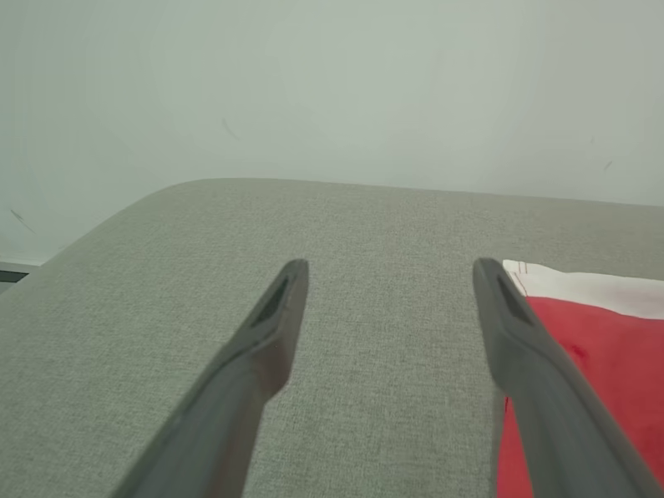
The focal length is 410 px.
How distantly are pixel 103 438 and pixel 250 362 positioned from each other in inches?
7.75

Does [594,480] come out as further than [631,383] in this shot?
No

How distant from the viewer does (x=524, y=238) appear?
356mm

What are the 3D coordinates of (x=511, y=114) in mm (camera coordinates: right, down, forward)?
(266, -202, 575)

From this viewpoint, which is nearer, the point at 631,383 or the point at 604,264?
the point at 631,383

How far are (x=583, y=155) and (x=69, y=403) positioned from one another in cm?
67.2

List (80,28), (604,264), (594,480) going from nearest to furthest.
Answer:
1. (594,480)
2. (604,264)
3. (80,28)

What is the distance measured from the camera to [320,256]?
0.34 metres

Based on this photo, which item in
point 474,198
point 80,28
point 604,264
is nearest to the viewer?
point 604,264

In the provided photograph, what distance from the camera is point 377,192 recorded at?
0.47 m

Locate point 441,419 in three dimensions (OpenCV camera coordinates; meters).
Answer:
(0.059, 0.092, 0.211)

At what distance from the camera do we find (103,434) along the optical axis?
0.23m

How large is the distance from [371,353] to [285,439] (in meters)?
0.07

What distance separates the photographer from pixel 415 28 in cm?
55.4

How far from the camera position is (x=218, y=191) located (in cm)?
50.2

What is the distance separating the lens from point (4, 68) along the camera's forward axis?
2.298ft

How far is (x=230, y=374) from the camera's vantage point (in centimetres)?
7.5

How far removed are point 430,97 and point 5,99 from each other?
0.70m

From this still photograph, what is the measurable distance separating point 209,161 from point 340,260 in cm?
45.6

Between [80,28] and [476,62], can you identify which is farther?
[80,28]

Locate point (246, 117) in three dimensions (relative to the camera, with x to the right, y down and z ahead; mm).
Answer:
(-132, -208, 663)

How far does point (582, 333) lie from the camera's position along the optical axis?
0.23m

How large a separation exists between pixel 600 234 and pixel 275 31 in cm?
50.9
